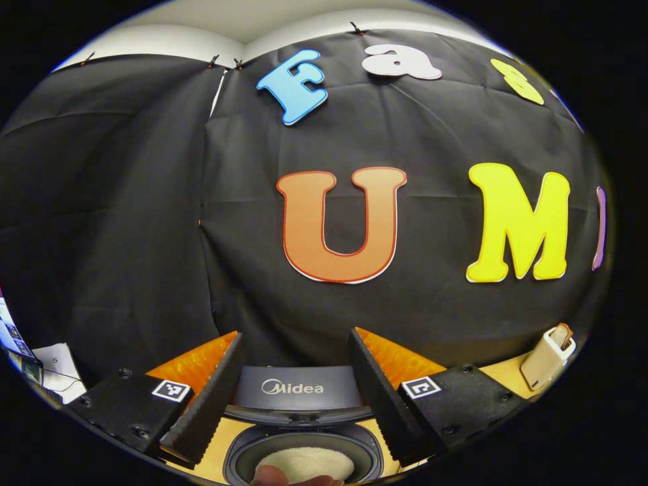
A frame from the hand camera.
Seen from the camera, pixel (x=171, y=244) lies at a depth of twenty-one inches.
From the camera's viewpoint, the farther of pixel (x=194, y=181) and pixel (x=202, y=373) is pixel (x=194, y=181).
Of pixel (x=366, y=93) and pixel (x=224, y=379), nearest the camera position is pixel (x=224, y=379).
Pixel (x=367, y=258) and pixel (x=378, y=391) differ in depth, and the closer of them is pixel (x=378, y=391).
